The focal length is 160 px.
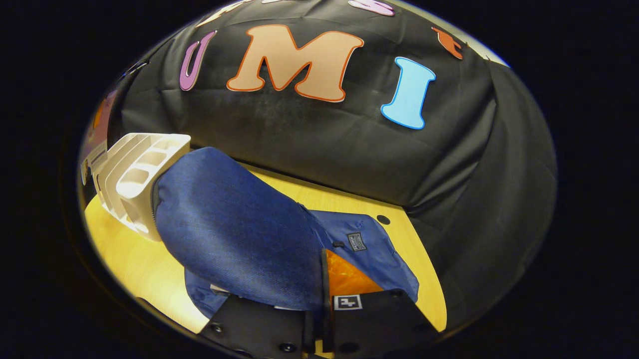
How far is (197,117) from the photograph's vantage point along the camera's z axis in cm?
42.1

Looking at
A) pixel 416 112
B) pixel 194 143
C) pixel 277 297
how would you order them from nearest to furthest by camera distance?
pixel 277 297, pixel 416 112, pixel 194 143

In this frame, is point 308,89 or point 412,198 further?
point 412,198

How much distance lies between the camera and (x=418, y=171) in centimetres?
52.0

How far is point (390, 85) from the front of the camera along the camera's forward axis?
0.358 meters

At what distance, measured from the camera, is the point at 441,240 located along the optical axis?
0.623 meters

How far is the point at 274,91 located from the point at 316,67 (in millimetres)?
150

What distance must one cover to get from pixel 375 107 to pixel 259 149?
1.335 feet

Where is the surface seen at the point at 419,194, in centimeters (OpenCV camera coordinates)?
(41.3, 4.6, 57.6)

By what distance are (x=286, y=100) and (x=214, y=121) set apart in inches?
10.98

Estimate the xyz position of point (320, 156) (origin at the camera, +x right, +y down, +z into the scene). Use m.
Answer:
(0.002, -0.104, 0.514)

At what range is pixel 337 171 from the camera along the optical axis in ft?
1.785

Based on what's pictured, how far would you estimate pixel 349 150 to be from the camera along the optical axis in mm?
496

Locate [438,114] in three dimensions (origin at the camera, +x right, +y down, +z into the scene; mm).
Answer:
(410, -275, 389)

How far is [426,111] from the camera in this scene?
392 mm

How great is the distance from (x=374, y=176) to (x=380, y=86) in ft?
1.145

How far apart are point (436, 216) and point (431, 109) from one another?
1.820ft

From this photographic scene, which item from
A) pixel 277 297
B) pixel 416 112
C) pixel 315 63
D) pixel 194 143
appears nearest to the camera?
pixel 277 297

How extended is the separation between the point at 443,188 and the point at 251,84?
2.770 ft

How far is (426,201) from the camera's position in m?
0.592

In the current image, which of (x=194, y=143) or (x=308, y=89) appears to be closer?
(x=308, y=89)

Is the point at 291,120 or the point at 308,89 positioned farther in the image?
the point at 291,120

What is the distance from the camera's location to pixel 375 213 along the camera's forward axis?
53.1cm
